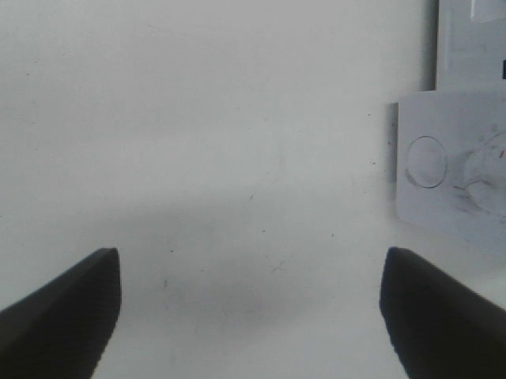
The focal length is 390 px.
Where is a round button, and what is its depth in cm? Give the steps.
Location: (428, 163)
Edges: (427, 136), (427, 187)
Size in the image = 187 - 136 = 51 px
Actual size: about 3.6 cm
Distance from the camera = focal length * actual size / size in the image = 390 * 3.6 / 51 = 27.5 cm
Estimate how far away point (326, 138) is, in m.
0.30
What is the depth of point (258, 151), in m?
0.28
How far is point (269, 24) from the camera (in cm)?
27.3
